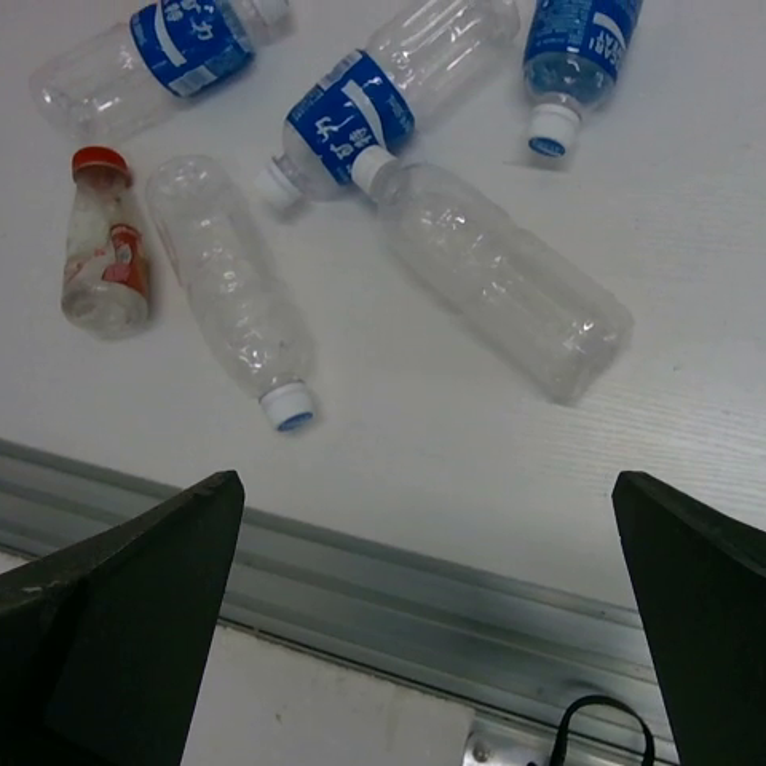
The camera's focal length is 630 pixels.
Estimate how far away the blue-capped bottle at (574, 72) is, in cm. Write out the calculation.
Physical size ~ 5.9 cm
Endpoints: (525, 58), (614, 84)
Size in pixels = sqrt((614 - 525)**2 + (84 - 58)**2) = 93 px
Distance from the camera = focal length * physical size / size in pixels = 630 * 5.9 / 93 = 40.0 cm
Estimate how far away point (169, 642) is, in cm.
11.0
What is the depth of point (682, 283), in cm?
39.0
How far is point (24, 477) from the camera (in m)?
0.50
